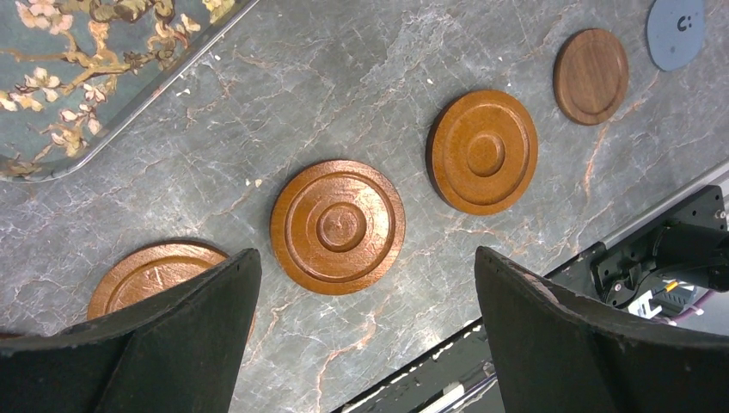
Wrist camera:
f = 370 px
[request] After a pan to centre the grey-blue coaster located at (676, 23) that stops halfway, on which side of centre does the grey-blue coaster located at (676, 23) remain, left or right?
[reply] right
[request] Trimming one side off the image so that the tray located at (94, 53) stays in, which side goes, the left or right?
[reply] right
